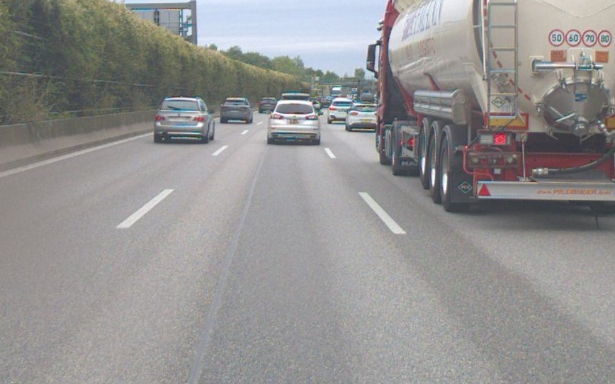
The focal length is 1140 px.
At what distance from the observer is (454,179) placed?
622 inches

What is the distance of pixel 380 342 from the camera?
734cm

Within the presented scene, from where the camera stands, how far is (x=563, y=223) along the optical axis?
46.6 feet

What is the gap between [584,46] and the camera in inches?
502

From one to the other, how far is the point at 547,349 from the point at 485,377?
887 millimetres

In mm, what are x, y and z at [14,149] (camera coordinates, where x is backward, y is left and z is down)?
(-25438, 6509, -916)

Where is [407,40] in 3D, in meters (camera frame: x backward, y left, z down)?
(-21.83, -1.93, -2.76)

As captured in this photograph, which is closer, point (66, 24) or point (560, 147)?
point (560, 147)

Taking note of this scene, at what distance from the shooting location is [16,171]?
23250mm

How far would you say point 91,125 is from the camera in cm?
3556

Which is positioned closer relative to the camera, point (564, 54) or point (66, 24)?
point (564, 54)

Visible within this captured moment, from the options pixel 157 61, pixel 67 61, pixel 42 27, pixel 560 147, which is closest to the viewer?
pixel 560 147

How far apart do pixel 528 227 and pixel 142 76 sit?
39.6m

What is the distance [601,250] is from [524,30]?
8.62 ft

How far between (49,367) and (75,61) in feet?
97.0

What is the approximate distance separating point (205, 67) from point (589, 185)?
67.4m

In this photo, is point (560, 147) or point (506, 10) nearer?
point (506, 10)

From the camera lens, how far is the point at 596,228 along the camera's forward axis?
45.1ft

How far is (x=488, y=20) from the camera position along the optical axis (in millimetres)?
13239

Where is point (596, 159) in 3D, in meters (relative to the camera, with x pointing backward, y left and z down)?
(-13.56, -3.42, -0.37)

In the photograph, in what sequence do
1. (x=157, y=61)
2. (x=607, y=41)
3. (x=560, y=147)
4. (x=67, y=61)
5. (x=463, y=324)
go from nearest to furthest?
(x=463, y=324)
(x=607, y=41)
(x=560, y=147)
(x=67, y=61)
(x=157, y=61)

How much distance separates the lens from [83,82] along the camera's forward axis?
37.2 m

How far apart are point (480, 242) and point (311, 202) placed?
193 inches
